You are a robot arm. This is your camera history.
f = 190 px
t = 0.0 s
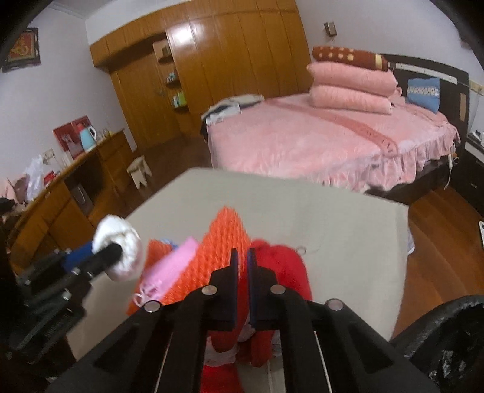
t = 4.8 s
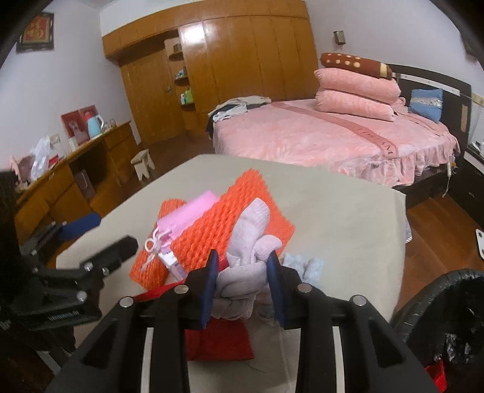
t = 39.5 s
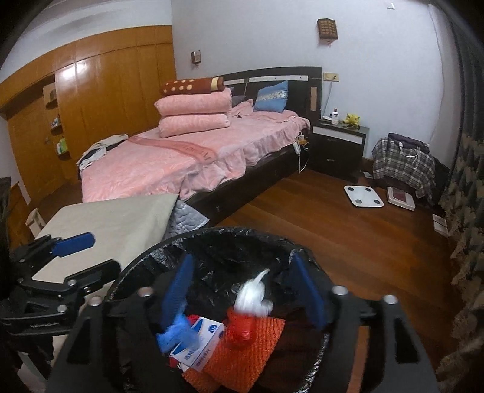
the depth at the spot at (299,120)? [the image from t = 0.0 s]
About 89.3 centimetres.

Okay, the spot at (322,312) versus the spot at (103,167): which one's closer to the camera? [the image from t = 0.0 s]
The spot at (322,312).

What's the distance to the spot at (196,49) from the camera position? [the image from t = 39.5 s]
About 222.4 centimetres.

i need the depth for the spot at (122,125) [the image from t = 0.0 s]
About 272.8 centimetres.

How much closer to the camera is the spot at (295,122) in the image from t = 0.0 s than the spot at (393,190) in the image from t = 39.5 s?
31.6 centimetres.

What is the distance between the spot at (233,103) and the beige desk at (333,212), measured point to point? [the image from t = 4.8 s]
About 164.0 centimetres.

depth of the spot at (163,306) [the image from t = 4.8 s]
About 6.4 centimetres.

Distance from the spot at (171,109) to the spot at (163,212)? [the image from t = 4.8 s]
About 353.8 centimetres.

